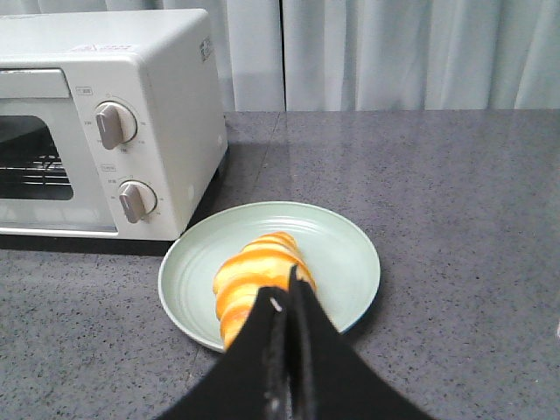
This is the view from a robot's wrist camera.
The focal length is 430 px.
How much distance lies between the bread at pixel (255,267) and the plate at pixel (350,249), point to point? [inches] around 4.9 in
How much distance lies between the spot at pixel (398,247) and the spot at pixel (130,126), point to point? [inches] around 10.9 in
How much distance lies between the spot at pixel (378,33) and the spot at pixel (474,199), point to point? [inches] around 12.3 in
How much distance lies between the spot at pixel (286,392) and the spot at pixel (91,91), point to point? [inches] around 12.2 in
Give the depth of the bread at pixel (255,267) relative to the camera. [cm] around 33.0 cm
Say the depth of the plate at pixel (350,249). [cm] around 41.6 cm
